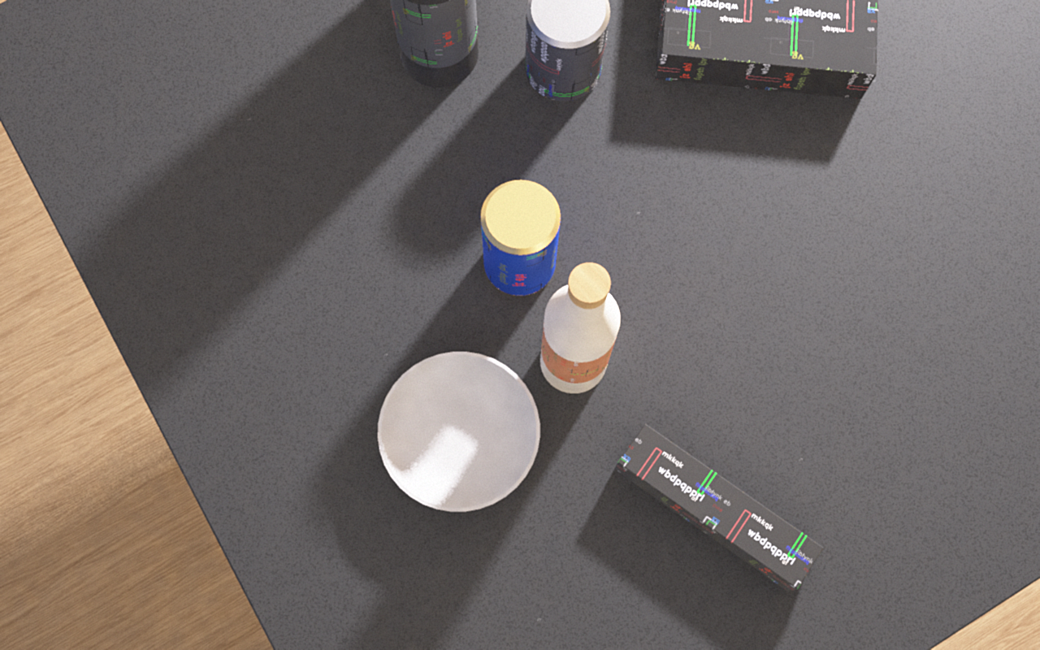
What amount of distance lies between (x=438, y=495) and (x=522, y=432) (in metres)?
0.091

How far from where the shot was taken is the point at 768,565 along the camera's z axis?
3.238 feet

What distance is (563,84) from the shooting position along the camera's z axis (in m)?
1.105

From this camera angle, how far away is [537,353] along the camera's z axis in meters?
1.073

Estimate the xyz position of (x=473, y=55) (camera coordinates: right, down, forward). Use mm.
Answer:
(-44, -256, 1126)

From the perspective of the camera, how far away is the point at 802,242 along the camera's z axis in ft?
3.621

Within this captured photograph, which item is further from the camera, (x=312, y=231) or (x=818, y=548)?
(x=312, y=231)

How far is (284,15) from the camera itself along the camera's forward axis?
1165mm

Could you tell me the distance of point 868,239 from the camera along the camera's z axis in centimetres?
110.5

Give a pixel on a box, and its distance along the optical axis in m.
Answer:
[719,509], 1.000 m

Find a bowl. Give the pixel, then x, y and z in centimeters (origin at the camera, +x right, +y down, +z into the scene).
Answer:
(458, 431), at (-5.4, 9.5, 104.9)

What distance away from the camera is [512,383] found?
1.039m

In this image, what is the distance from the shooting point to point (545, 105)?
1140 millimetres

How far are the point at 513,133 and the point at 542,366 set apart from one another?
234 mm

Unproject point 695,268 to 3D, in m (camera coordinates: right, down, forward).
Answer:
(0.163, -0.052, 1.096)

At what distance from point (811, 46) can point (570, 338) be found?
403 mm

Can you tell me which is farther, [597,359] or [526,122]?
[526,122]

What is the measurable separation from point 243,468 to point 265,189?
0.864 ft

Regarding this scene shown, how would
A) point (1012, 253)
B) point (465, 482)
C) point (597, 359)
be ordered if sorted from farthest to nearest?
1. point (1012, 253)
2. point (465, 482)
3. point (597, 359)
